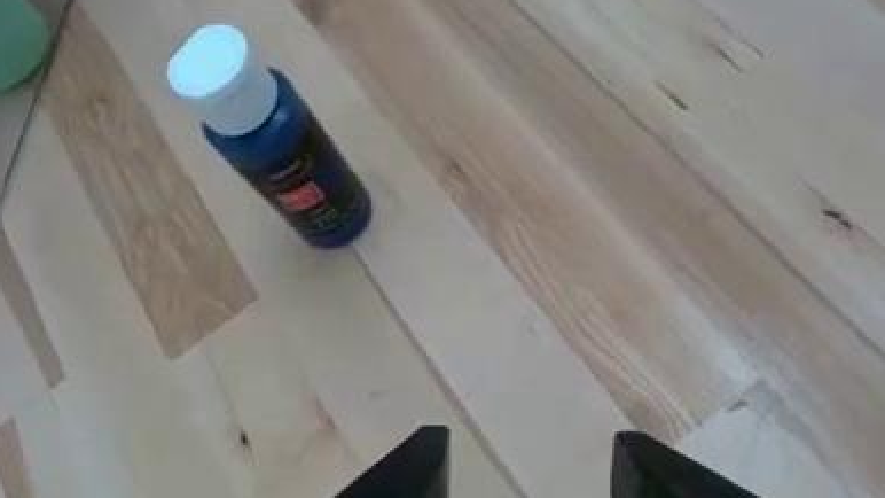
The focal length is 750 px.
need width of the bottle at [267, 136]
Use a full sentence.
The breadth of the bottle at [267, 136] is about 31 mm.
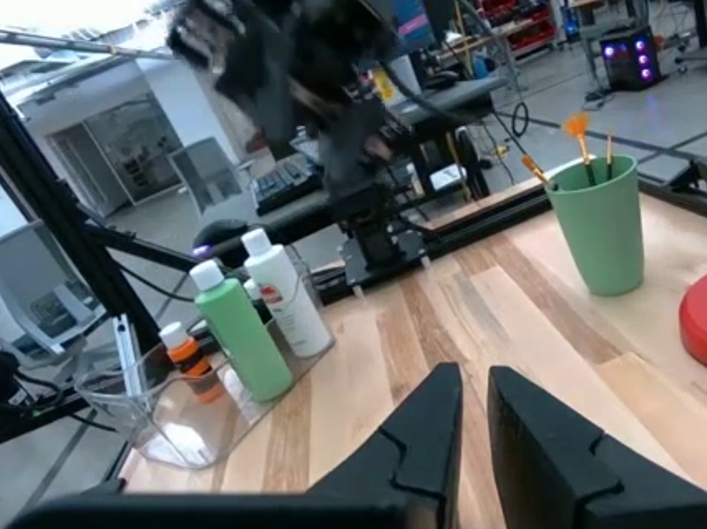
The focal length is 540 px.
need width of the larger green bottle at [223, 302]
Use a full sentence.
The breadth of the larger green bottle at [223, 302] is about 48 mm.
